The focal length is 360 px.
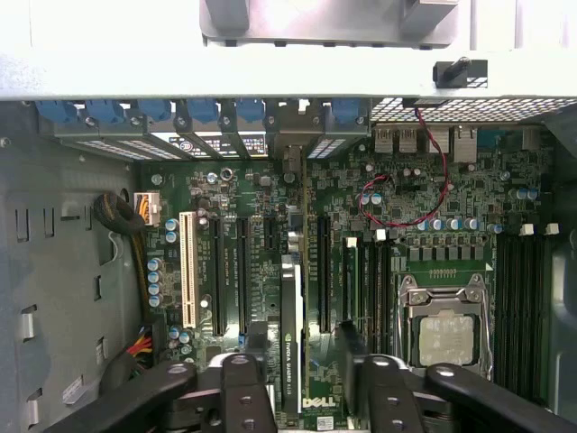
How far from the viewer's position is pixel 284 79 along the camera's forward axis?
0.393 ft

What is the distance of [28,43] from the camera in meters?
0.28

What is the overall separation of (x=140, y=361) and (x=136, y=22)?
0.850ft

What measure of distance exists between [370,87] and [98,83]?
9.2 centimetres

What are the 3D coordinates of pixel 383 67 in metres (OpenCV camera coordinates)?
(0.033, -0.053, 0.121)

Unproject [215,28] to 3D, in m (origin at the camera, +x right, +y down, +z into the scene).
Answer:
(-0.057, -0.152, 0.279)

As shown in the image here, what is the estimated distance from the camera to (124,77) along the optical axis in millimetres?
117

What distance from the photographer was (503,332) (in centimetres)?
28.3

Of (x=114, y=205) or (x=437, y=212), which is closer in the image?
(x=114, y=205)

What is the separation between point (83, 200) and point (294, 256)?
124 mm

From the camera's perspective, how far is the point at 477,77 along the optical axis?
0.12 metres

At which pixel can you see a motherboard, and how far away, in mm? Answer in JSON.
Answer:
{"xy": [397, 234], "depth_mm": 258}

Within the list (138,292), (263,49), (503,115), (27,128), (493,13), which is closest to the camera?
(263,49)

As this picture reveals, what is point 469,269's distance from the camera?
28.1 centimetres

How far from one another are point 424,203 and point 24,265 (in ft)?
0.84

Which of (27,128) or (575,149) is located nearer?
(27,128)

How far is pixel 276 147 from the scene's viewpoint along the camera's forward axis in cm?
20.6

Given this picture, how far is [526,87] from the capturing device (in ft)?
0.41

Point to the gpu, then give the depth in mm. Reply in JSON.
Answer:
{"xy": [290, 335], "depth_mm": 205}
